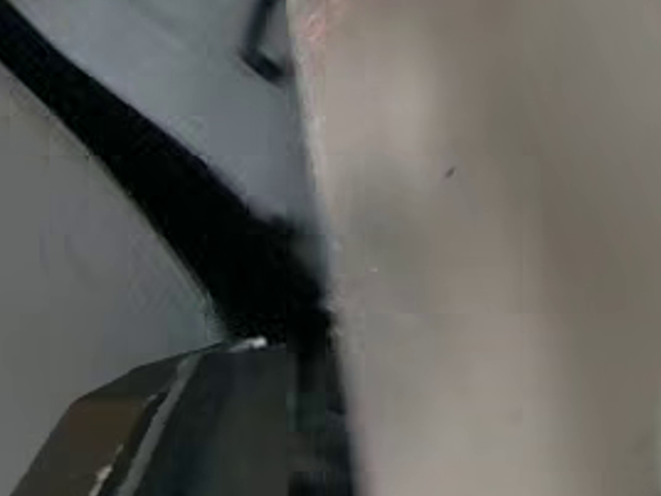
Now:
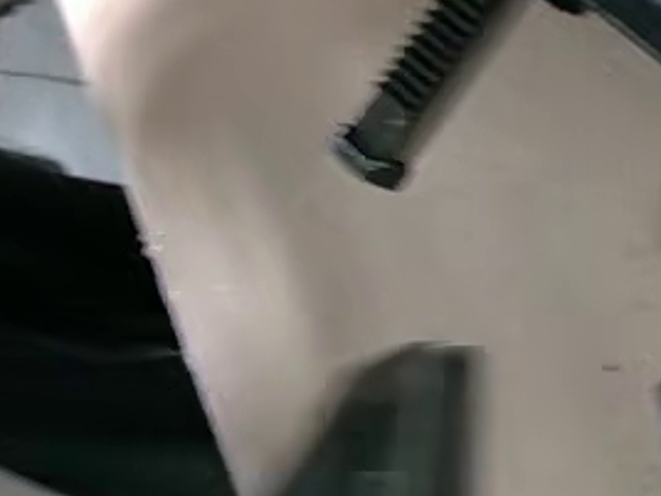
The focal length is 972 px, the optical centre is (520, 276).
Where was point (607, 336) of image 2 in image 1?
out of view
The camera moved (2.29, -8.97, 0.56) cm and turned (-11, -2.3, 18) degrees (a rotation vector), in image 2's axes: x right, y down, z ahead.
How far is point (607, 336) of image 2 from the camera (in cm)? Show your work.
In image 1: out of view, so can't triangulate
Estimated depth ≈ 18.8 cm
